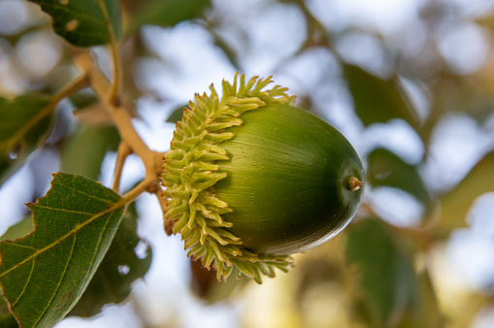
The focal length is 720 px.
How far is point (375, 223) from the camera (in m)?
0.172
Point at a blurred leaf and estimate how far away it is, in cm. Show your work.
Position in the image: (116, 269)
Edge pixels: (87, 316), (136, 212)
Span in pixels = sqrt((136 - 87)^2 + (316 - 212)^2) = 115 px
Actual span: about 2.1 cm
Distance from the camera = focal length * actual span / span in pixels = 720 * 2.1 / 115 = 13.1 cm
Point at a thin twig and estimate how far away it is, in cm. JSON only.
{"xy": [119, 164], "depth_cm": 12.8}
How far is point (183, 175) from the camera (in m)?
0.116
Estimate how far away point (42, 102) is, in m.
0.153
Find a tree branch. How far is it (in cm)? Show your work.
Position in the image: (119, 115)
Edge pixels: (80, 53), (157, 178)
Span in pixels = sqrt((157 - 80)^2 + (178 - 53)^2) = 147 px
Actual span: about 2.8 cm
Distance from the camera = focal length * actual span / span in pixels = 720 * 2.8 / 147 = 13.7 cm
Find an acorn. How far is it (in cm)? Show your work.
Position in the image: (257, 179)
Edge pixels: (166, 155), (358, 206)
Span in pixels = sqrt((358 - 166)^2 + (206 - 155)^2) = 199 px
Actual span: about 3.2 cm
Distance from the camera = focal length * actual span / span in pixels = 720 * 3.2 / 199 = 11.6 cm
